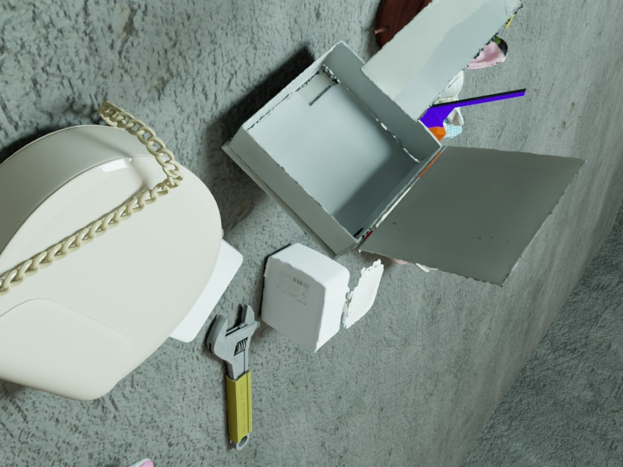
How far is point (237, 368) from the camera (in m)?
0.885
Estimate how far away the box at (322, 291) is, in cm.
88.7
